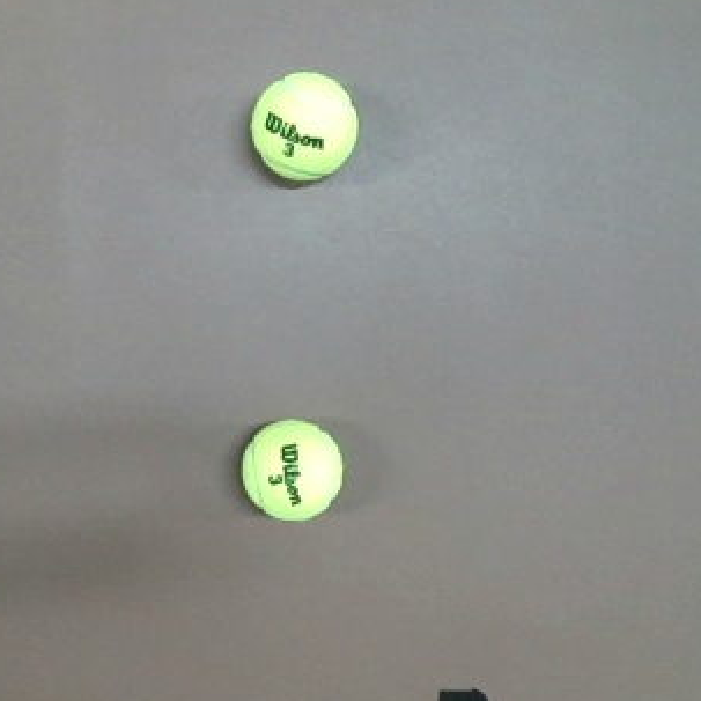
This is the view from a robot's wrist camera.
1. check: width of the yellow-green tennis ball located at (304, 123) < 0.2 m? Answer yes or no.
Yes.
2. Estimate depth: the yellow-green tennis ball located at (304, 123). Measure in meters. No need to be exact.
~0.57 m.
